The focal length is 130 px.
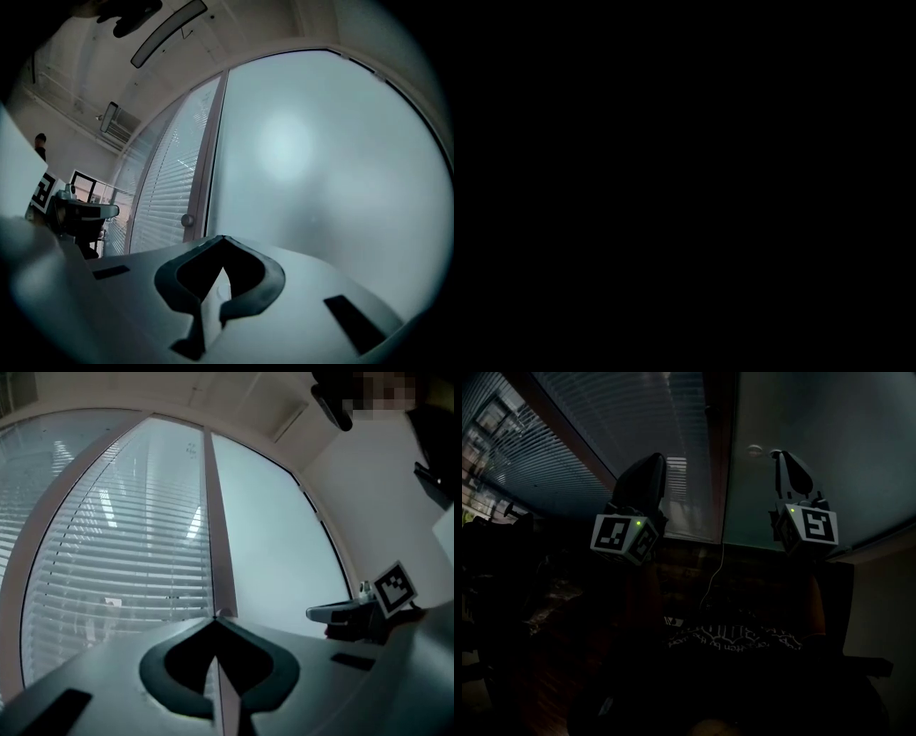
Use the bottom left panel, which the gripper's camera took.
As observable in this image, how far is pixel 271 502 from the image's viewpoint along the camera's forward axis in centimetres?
62.6

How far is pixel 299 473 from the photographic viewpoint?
1308 mm

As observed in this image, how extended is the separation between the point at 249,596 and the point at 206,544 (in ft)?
0.57

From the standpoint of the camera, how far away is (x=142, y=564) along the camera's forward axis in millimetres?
233

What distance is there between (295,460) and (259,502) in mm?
1584

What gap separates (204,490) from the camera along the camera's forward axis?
408mm

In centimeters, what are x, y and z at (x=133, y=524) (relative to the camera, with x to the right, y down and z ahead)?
(-20.8, -6.8, 25.5)

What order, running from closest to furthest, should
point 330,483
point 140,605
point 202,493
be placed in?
1. point 140,605
2. point 202,493
3. point 330,483

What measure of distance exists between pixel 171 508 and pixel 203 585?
0.21 meters

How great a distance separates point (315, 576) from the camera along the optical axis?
54.1 centimetres

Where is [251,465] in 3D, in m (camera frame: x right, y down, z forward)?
(0.167, -0.563, 0.753)

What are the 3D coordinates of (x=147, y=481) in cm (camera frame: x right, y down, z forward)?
(-23.0, -21.2, 31.9)

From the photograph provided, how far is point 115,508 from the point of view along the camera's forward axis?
0.802ft

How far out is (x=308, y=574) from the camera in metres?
0.51

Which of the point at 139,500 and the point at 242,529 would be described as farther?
the point at 242,529

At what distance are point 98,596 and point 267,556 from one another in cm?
44.8

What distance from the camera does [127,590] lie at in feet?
0.66

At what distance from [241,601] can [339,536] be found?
1103 millimetres

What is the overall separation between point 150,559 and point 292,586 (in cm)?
43.9

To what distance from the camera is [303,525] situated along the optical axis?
2.288 feet

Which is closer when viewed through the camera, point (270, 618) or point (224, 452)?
point (270, 618)

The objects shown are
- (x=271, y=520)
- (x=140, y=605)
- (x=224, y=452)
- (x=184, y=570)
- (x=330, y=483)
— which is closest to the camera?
(x=140, y=605)

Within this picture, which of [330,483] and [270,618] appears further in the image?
[330,483]
